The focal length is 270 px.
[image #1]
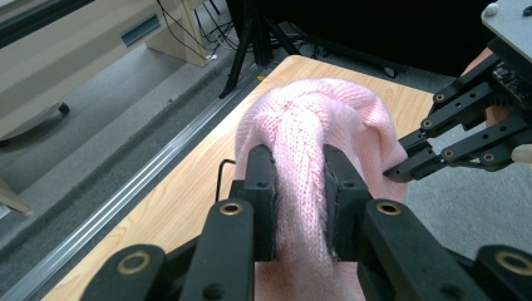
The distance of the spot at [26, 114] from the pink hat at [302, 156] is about 134.5 cm.
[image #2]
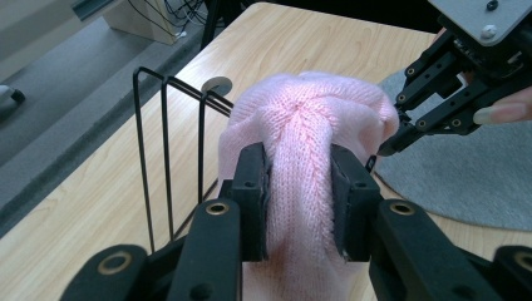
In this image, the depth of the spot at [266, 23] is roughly 51.1 cm.
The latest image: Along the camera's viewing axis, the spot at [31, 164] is 114.5 cm out.
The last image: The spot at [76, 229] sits 31.3 cm from the camera.
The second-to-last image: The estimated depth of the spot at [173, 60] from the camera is 172.7 cm.
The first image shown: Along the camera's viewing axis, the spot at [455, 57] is 117.4 cm out.
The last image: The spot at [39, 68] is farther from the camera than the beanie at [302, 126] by 144.9 cm.
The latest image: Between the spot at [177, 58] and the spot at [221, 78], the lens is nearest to the spot at [221, 78].
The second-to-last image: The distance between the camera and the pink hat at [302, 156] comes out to 9.0 cm.
